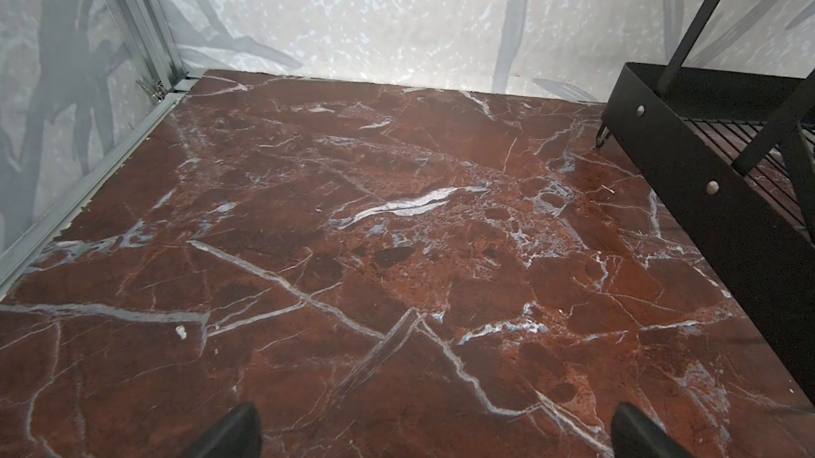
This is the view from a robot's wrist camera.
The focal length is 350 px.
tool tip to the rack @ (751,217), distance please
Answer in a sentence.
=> Measured at the fingertips, my distance to the rack @ (751,217) is 20.8 cm.
